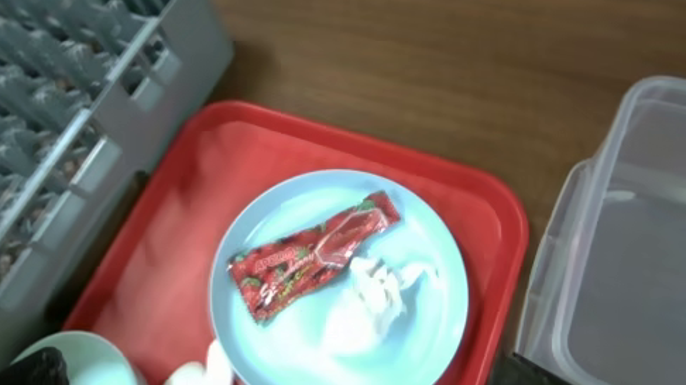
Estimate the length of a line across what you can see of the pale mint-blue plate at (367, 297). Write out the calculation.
Real size ~ 18.4 cm
Endpoints: (211, 297), (467, 297)
Size in pixels = 467 - 211 = 256 px
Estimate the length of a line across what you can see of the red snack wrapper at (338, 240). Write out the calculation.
Real size ~ 13.4 cm
Endpoints: (241, 292), (395, 210)
Size in pixels = sqrt((395 - 241)**2 + (292 - 210)**2) = 174 px
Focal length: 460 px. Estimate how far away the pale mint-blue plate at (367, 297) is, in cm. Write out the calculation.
Depth = focal length * real size / size in pixels = 460 * 18.4 / 256 = 33.1 cm
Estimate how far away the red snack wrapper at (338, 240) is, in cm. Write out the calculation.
Depth = focal length * real size / size in pixels = 460 * 13.4 / 174 = 35.4 cm
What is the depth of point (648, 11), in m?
0.39
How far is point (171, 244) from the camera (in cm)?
39.3
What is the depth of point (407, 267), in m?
0.34
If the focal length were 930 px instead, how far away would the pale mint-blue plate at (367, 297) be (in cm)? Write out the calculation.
Depth = focal length * real size / size in pixels = 930 * 18.4 / 256 = 66.8 cm
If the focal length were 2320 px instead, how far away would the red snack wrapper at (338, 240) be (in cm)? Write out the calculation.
Depth = focal length * real size / size in pixels = 2320 * 13.4 / 174 = 178.7 cm
